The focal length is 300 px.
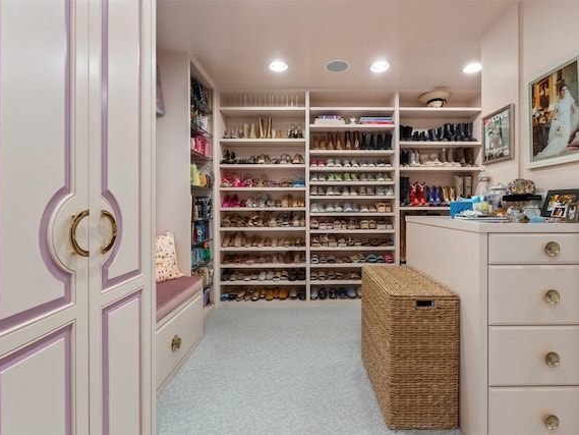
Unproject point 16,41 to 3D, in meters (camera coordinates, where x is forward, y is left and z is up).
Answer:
(0.55, 0.50, 0.32)

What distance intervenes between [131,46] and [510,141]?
1.97 metres

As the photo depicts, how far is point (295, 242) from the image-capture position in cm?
345

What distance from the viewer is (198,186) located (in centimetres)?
285

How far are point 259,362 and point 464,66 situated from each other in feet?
10.0

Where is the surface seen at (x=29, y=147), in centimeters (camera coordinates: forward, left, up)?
(58, 50, 14)

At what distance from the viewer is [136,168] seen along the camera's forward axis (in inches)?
36.5

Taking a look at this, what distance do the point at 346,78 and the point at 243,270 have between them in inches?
92.6

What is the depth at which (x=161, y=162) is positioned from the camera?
102 inches

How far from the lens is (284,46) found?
2422mm

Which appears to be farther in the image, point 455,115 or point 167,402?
point 455,115

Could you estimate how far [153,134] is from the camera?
1022 mm

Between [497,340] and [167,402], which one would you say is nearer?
[497,340]

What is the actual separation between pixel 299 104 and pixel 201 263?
2.12 m

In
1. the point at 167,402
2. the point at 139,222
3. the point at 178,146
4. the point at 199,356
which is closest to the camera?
the point at 139,222

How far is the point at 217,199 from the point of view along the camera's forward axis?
10.8 ft

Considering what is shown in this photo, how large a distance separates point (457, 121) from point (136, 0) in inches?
148

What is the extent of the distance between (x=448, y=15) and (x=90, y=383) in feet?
8.81

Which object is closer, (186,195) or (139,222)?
(139,222)

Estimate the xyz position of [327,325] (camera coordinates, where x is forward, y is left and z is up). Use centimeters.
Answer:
(273, -34, -98)

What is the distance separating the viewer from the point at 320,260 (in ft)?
11.2

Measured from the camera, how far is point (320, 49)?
2.46 metres

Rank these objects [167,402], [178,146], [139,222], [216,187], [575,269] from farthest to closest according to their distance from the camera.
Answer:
1. [216,187]
2. [178,146]
3. [167,402]
4. [575,269]
5. [139,222]
